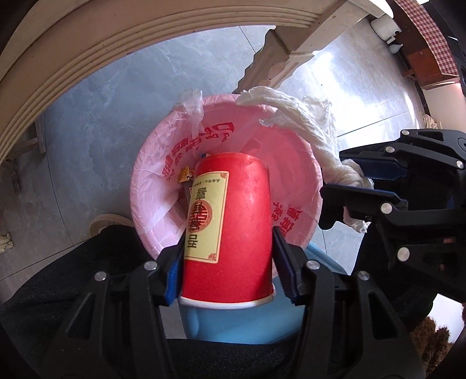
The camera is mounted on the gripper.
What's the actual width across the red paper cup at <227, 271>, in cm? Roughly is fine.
Approx. 5cm

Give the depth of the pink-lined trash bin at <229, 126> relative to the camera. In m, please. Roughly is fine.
Approx. 0.28m

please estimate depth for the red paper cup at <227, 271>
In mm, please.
Approx. 77mm

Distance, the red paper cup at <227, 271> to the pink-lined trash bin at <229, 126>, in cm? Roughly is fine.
Approx. 24cm

